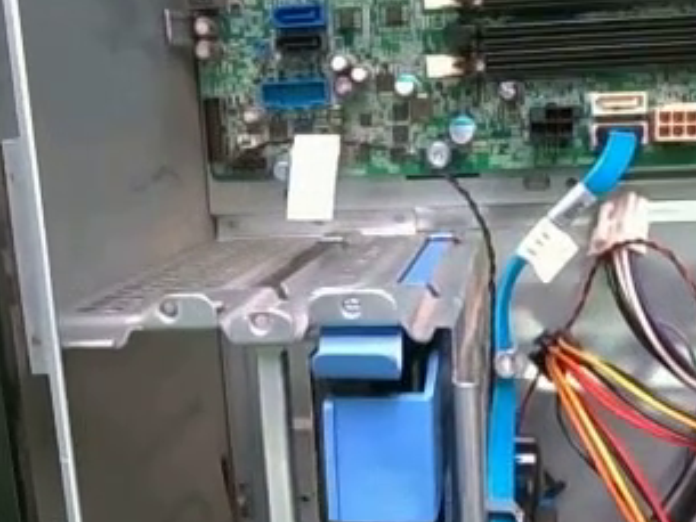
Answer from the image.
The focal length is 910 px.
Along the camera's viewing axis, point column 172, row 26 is 302mm out.
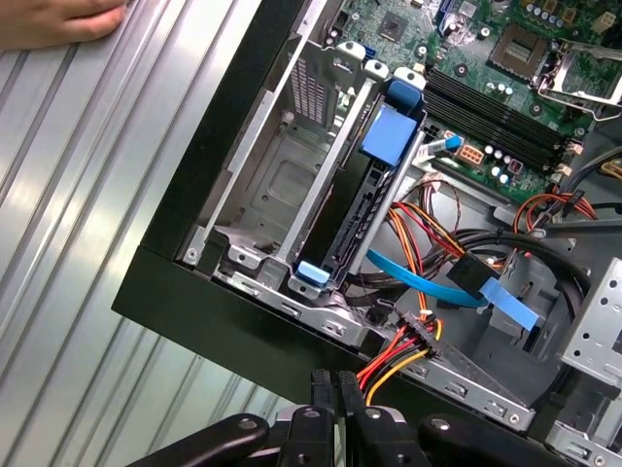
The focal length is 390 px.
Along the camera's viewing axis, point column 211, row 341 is 193mm out.
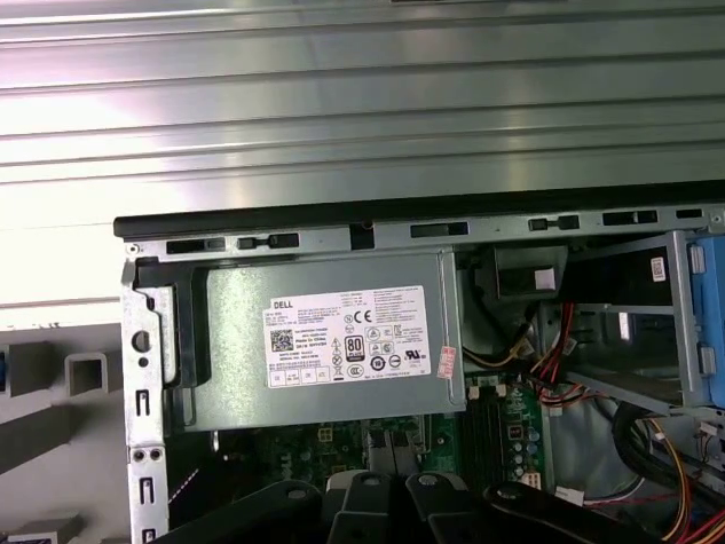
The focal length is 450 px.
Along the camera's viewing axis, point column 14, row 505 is 351mm out.
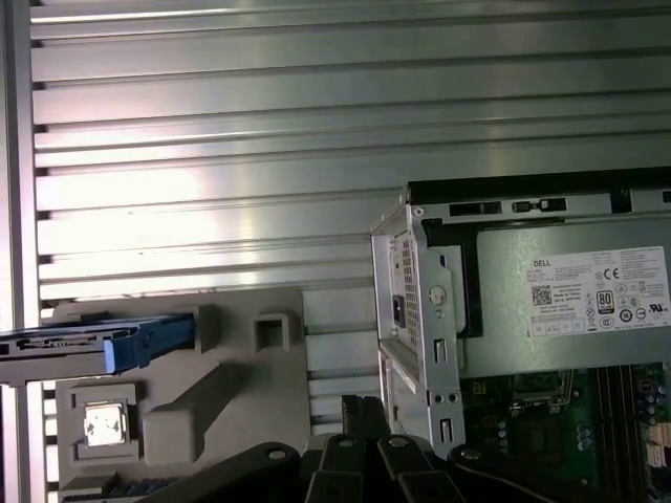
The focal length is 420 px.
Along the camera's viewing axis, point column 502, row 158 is 382mm out.
